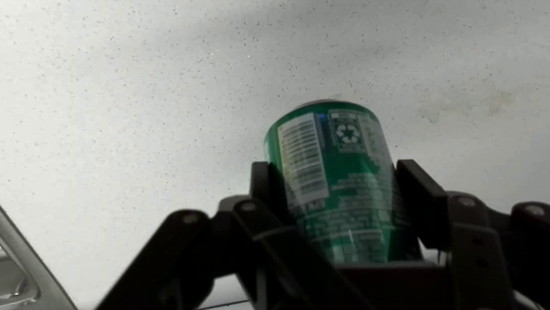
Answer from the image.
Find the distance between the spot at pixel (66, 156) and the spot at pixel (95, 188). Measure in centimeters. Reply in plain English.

Going straight from the spot at pixel (66, 156) to the spot at pixel (95, 188) covers 6.7 cm.

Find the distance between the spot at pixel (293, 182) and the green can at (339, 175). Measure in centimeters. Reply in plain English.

Going straight from the spot at pixel (293, 182) to the green can at (339, 175) covers 1.8 cm.

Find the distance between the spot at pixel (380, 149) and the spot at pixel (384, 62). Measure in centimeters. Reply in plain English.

Going straight from the spot at pixel (380, 149) to the spot at pixel (384, 62) covers 37.6 cm.

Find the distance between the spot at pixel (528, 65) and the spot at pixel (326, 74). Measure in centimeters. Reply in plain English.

Going straight from the spot at pixel (528, 65) to the spot at pixel (326, 74) covers 27.8 cm.

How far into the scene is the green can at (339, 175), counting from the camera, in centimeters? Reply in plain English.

The green can at (339, 175) has a depth from the camera of 13.7 cm.

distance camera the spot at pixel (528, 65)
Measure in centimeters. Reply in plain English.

The spot at pixel (528, 65) is at a depth of 51.0 cm.

